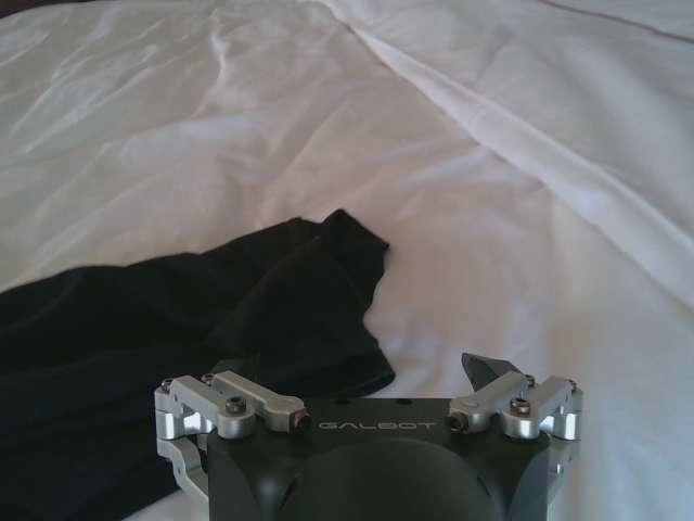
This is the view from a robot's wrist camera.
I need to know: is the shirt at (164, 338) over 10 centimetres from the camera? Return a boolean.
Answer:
true
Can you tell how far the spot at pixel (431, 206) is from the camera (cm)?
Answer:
34.0
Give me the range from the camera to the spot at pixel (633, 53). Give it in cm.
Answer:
37.2
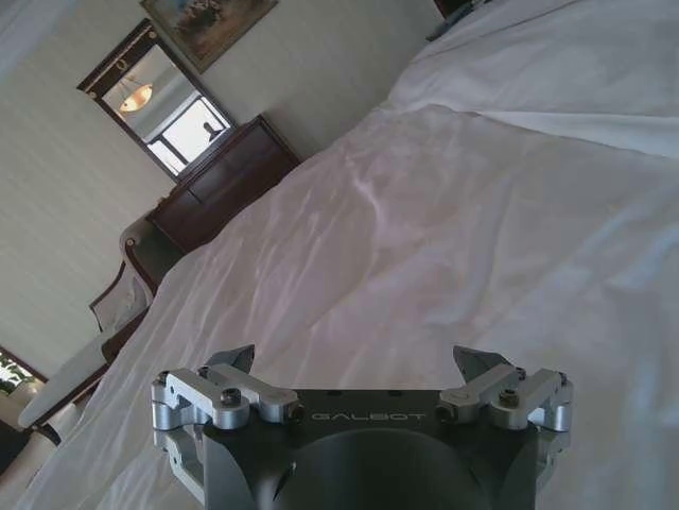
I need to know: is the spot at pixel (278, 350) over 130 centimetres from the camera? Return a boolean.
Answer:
false
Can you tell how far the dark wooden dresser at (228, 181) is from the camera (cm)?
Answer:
298.2
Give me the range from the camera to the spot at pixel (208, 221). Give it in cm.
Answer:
306.6
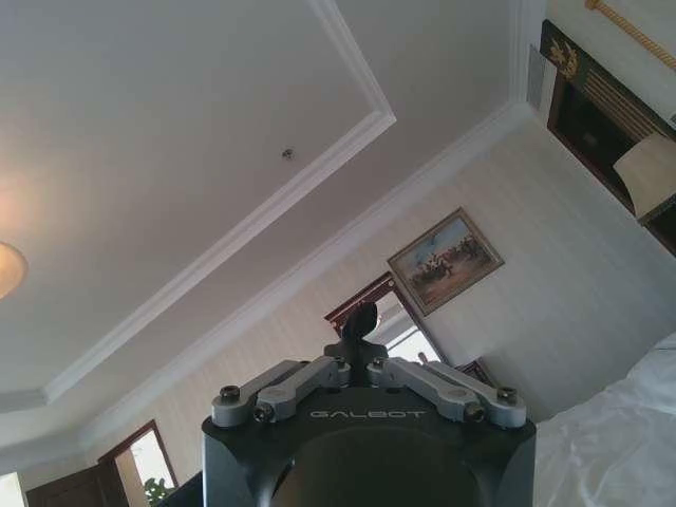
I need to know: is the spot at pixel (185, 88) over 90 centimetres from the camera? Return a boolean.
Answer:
true
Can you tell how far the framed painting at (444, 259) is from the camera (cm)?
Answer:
348.0
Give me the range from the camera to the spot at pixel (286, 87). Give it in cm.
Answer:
229.8
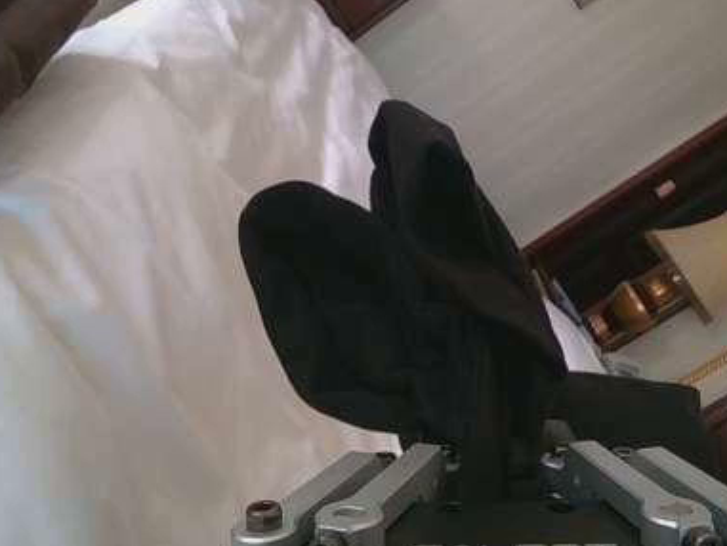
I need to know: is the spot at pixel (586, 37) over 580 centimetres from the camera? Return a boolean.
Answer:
false
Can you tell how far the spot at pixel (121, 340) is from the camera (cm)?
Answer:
36.9
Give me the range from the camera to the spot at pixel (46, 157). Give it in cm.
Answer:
43.2
